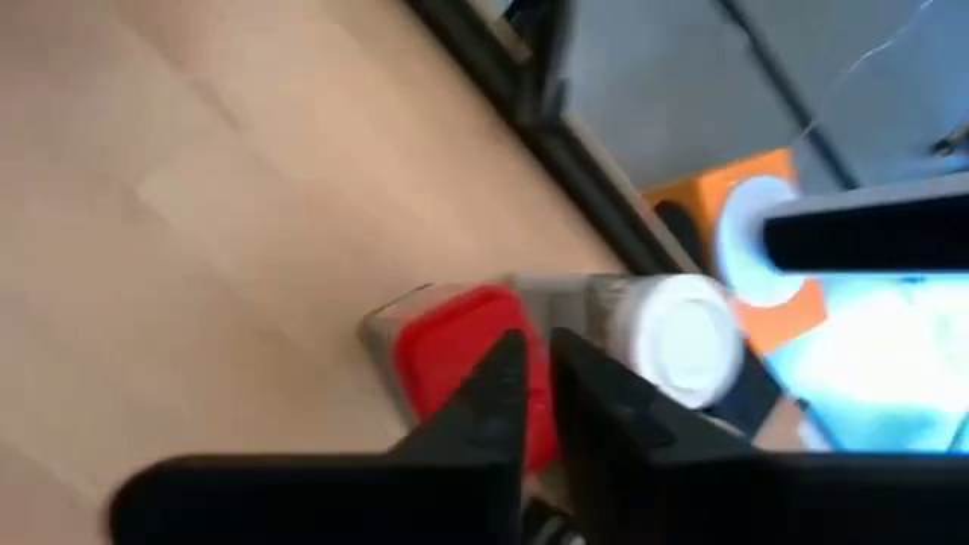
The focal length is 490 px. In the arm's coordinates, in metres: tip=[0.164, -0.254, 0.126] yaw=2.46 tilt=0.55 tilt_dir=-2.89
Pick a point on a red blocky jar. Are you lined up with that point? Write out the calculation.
Red blocky jar: pixel (454, 351)
Where the gripper would land: (457, 341)
Gap right in the picture ≈ -0.001 m
Gap up in the picture ≈ -0.003 m
Picture right, in the arm's axes = (cos(yaw), sin(yaw)) = (cos(2.46), sin(2.46)) = (-0.777, 0.630)
Picture up, in the arm's axes = (-sin(yaw), cos(yaw)) = (-0.630, -0.777)
Move = gap right × picture right + gap up × picture up = -0.001 × (-0.777, 0.630) + (-0.003) × (-0.630, -0.777) = (0.003, 0.002) m
Target = tip + move = (0.164, -0.254) + (0.003, 0.002) = (0.167, -0.252) m
Length of the move = √(0.003² + 0.002²) = 0.004 m
Lined up (within 0.02 m)? 0.004 < 0.02, so yes
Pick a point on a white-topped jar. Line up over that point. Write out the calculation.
White-topped jar: pixel (685, 339)
Where the gripper would land: (457, 341)
Gap right in the picture ≈ 0.068 m
Gap up in the picture ≈ 0.001 m
Picture right, in the arm's axes = (cos(yaw), sin(yaw)) = (cos(2.46), sin(2.46)) = (-0.777, 0.630)
Picture up, in the arm's axes = (-sin(yaw), cos(yaw)) = (-0.630, -0.777)
Move = gap right × picture right + gap up × picture up = 0.068 × (-0.777, 0.630) + 0.001 × (-0.630, -0.777) = (-0.053, 0.042) m
Target = tip + move = (0.164, -0.254) + (-0.053, 0.042) = (0.111, -0.212) m
Length of the move = √((-0.053)² + 0.042²) = 0.068 m
Lined up already (within 0.02 m)? 0.068 ≥ 0.02, so no
